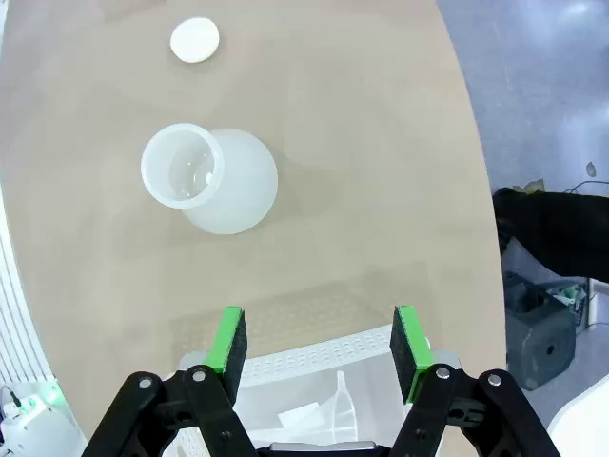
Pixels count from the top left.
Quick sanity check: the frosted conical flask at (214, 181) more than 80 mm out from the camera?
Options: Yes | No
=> Yes
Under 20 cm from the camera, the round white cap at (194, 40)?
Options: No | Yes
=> No
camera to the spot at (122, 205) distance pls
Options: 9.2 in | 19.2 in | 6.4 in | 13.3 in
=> 13.3 in
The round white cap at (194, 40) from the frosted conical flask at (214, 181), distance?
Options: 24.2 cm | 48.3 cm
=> 24.2 cm
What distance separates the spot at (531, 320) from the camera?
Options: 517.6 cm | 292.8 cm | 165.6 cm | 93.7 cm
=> 93.7 cm
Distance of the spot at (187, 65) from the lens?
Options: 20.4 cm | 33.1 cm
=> 33.1 cm
